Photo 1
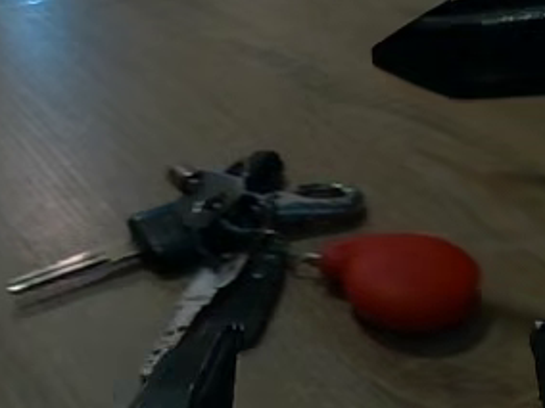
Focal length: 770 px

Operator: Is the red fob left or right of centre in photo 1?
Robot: right
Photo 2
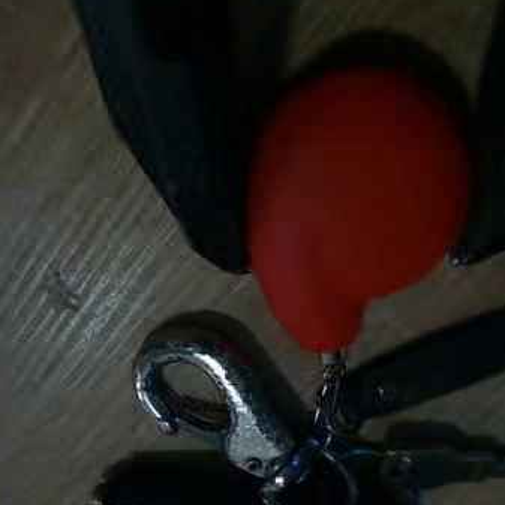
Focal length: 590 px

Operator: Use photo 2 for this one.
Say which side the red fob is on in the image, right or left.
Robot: right
